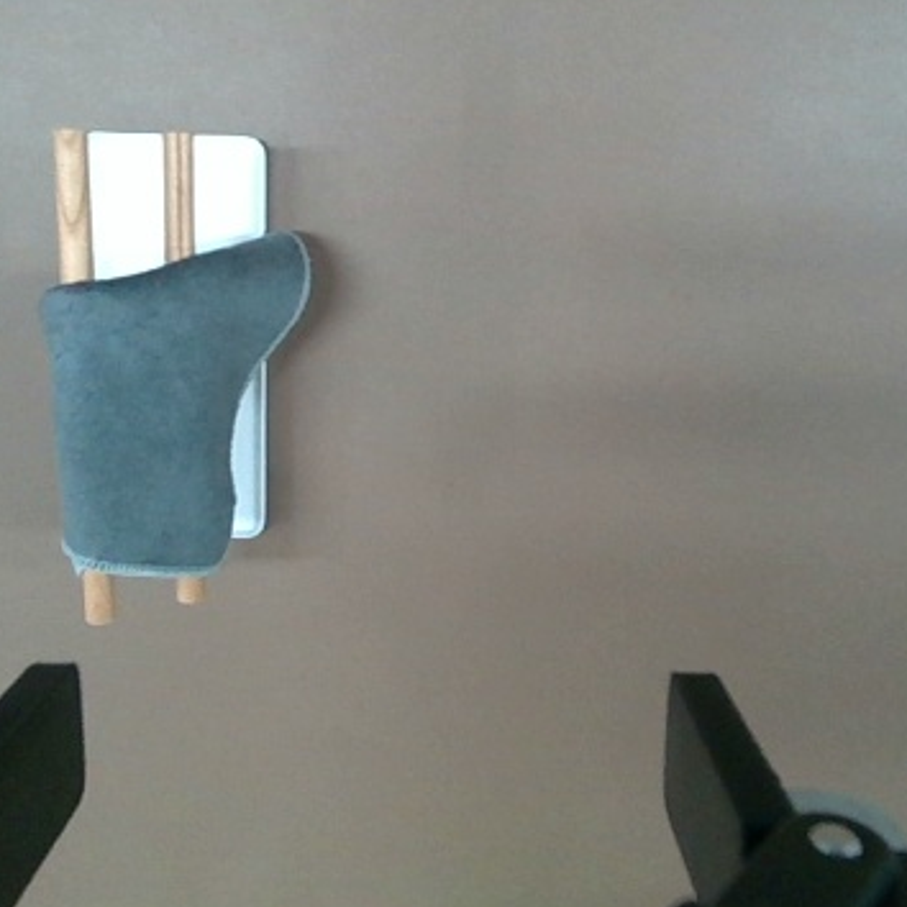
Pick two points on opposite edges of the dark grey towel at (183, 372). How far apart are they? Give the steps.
Actual span ≈ 16.0 cm
Endpoints: (173, 264), (203, 573)
Span in pixels = √((203 - 173)² + (573 - 264)²) = 310 px
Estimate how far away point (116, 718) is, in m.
0.633
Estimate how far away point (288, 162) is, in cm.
57.2
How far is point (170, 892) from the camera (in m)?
0.656
